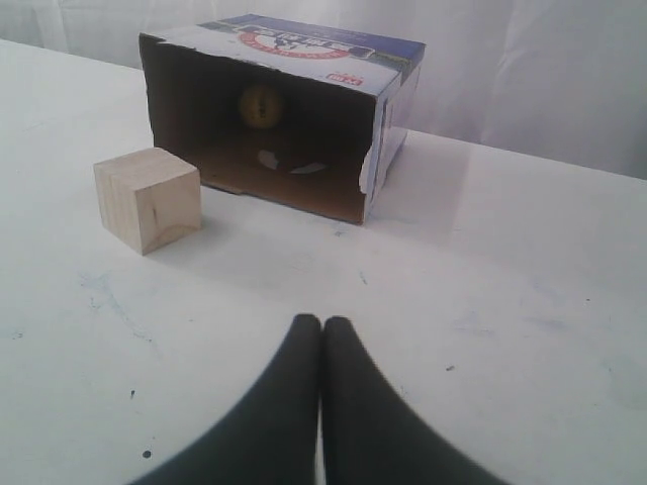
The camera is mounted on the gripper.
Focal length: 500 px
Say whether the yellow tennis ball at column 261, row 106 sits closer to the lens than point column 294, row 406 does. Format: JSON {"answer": false}
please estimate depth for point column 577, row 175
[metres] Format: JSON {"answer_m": 0.644}
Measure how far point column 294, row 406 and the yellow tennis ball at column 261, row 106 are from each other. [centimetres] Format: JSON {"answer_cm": 58.3}
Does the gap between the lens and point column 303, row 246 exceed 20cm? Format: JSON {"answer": true}
